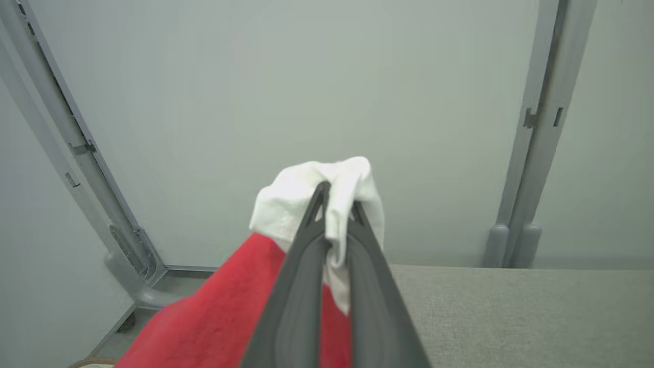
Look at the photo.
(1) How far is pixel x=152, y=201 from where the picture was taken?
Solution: 27.2 in.
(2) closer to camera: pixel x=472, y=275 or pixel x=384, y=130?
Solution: Pixel x=472, y=275.
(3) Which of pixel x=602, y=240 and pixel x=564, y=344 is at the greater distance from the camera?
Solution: Pixel x=602, y=240.
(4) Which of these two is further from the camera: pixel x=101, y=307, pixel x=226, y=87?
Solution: Pixel x=101, y=307.
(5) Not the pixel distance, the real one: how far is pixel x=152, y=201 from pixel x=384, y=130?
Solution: 25.9 in.
